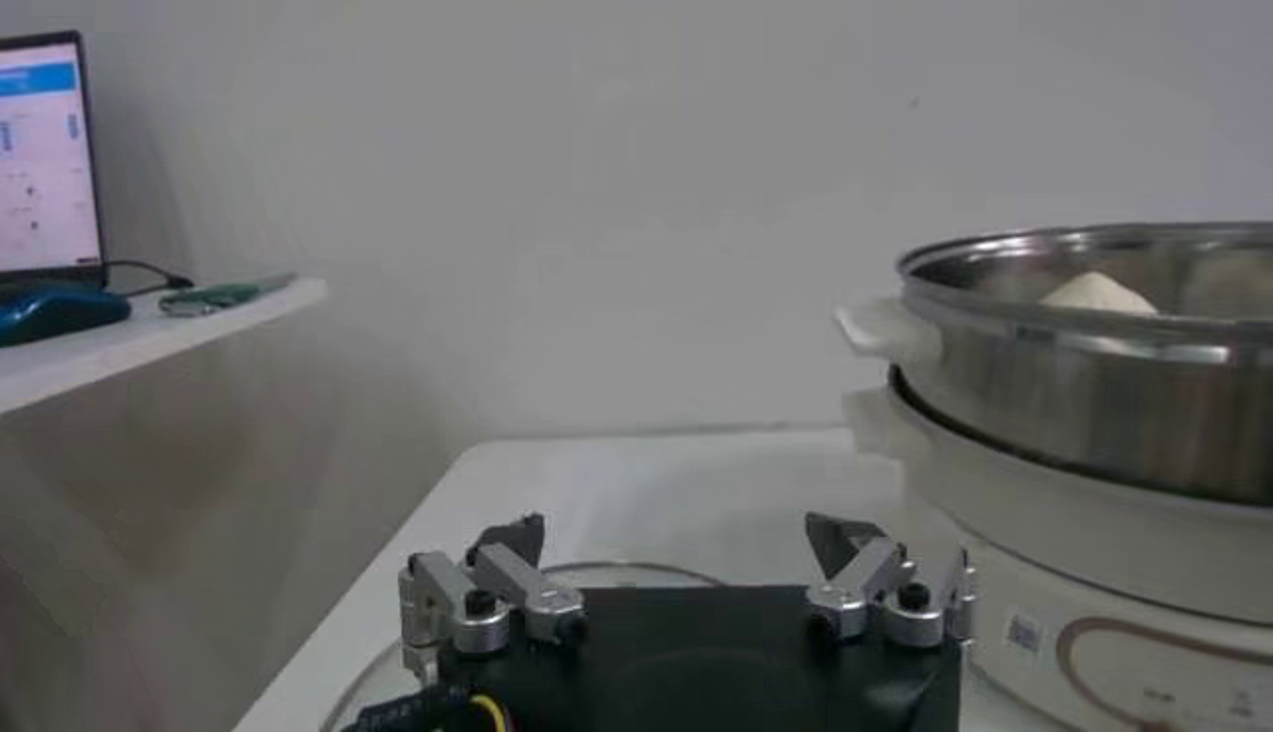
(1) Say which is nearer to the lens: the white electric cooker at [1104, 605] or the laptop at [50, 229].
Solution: the white electric cooker
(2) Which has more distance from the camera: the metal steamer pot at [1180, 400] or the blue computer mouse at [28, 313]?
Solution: the blue computer mouse
